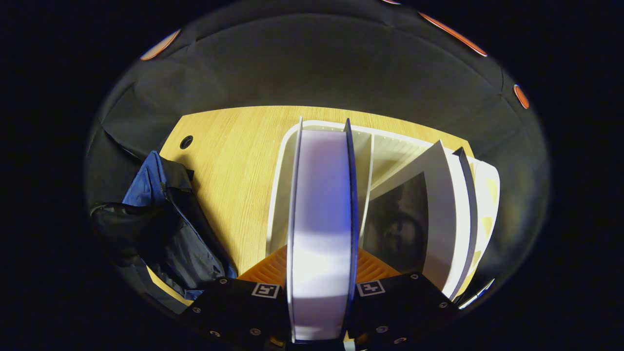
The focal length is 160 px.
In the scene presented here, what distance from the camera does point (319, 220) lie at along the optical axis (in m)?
0.090

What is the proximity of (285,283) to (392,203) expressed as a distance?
5.12 inches

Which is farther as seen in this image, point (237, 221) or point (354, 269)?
point (237, 221)

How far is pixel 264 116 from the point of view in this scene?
15.26 inches

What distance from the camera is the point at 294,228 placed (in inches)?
3.50

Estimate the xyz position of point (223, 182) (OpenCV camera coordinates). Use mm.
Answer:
(-211, 7, 323)

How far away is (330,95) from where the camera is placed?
331 mm

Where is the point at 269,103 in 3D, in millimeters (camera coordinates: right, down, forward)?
(-123, -246, 383)

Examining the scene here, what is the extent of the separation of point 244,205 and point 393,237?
285 millimetres

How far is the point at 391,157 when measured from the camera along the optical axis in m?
0.173

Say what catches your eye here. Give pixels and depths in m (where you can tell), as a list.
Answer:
- bookshelf (385, 134): 0.141 m
- wooden table (234, 161): 0.341 m
- schoolbag (161, 234)

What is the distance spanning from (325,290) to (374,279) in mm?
31

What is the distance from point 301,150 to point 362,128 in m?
0.075

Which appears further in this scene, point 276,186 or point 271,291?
point 276,186

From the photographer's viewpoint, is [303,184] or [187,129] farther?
[187,129]

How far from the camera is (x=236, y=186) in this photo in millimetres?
320

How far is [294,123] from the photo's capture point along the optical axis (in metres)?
0.381

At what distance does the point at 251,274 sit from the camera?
0.252ft
